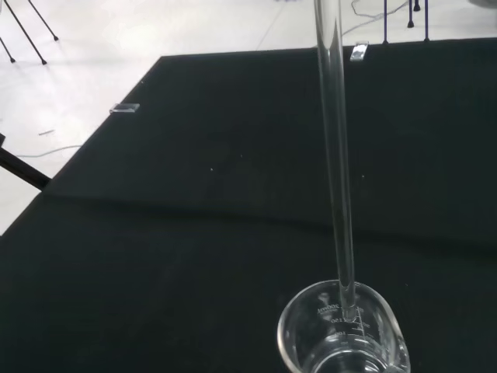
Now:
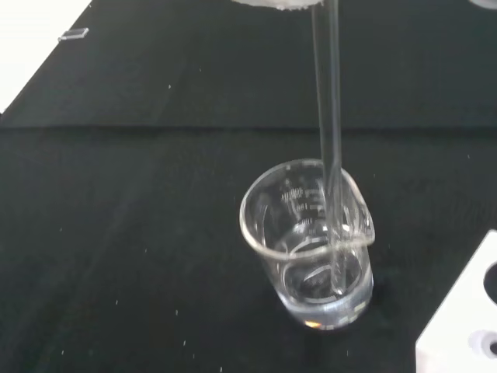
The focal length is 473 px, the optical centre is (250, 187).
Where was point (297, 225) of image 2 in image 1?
[329, 336]
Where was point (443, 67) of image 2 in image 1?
[478, 179]
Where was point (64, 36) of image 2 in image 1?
[115, 109]
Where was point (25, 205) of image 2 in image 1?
[65, 276]
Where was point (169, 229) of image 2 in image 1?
[201, 318]
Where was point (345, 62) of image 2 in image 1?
[381, 163]
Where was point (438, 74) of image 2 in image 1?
[473, 186]
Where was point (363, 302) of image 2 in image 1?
out of view
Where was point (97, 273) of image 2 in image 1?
[128, 356]
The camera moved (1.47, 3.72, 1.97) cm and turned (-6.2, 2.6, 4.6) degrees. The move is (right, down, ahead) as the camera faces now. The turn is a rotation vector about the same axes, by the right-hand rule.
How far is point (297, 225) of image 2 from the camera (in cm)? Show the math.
Same point in image 1: (329, 336)
Lens distortion: small
Corrected for the turn = (329, 336) rotated by (6.2, -2.6, -4.6) degrees = (315, 275)
Disparity in y = 275 - 225 = 50 px
Pixels from centre = 275 - 187 = 88 px
Depth = (focal length * move down - pixels from centre * move ahead) / disparity = (473 * 3.72 - 88 * 1.97) / 50 = (1759.56 - 173.36) / 50 = 1586.2 / 50 = 31.7 cm
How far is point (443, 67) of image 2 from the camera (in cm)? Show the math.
Same point in image 1: (478, 179)
Lens distortion: small
Corrected for the turn = (478, 179) rotated by (6.2, -2.6, -4.6) degrees = (451, 111)
Disparity in y = 111 - 67 = 44 px
Pixels from centre = 111 - 187 = -76 px
Depth = (focal length * move down - pixels from centre * move ahead) / disparity = (473 * 3.72 - (-76) * 1.97) / 44 = (1759.56 - (-149.72)) / 44 = 1909.28 / 44 = 43.4 cm
